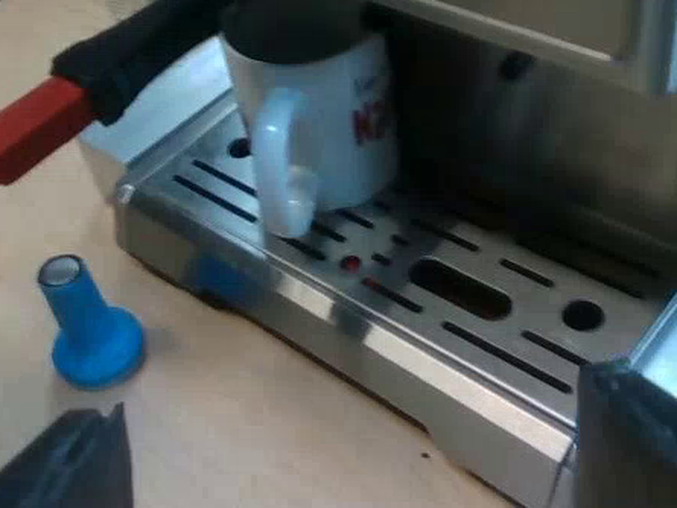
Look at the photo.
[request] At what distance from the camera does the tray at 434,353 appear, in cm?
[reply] 41.8 centimeters.
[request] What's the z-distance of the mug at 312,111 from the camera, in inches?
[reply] 17.4 inches.
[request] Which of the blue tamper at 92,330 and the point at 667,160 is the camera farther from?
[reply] The blue tamper at 92,330.
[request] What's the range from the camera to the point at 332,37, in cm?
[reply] 44.0 centimeters.
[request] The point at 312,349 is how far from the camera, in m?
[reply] 0.466 meters.
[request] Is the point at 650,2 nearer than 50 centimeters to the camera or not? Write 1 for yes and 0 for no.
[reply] 1
